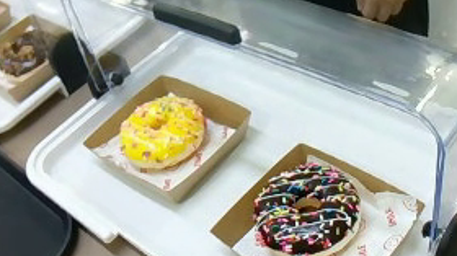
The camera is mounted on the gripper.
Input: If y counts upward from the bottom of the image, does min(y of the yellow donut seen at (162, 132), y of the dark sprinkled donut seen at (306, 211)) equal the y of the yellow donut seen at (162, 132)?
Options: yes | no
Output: no
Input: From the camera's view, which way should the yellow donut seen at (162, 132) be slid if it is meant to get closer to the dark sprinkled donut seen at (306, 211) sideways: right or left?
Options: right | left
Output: right
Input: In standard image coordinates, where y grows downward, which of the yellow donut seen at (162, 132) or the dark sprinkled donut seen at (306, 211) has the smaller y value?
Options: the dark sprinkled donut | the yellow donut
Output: the yellow donut
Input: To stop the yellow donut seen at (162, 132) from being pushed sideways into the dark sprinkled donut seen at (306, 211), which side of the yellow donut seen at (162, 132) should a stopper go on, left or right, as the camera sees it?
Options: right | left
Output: right
